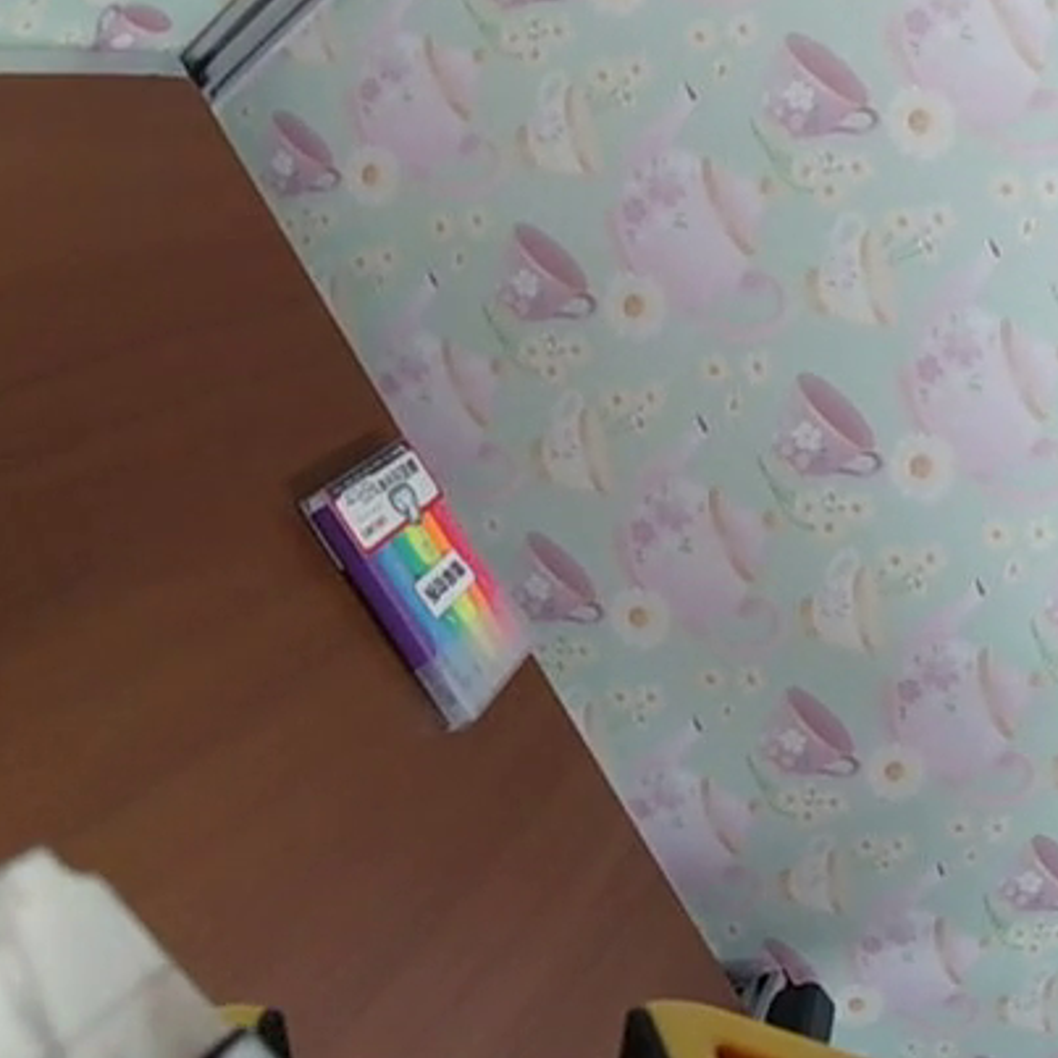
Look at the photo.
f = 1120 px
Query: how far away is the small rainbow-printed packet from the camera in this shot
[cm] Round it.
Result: 56
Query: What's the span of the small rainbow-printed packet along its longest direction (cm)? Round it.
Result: 14
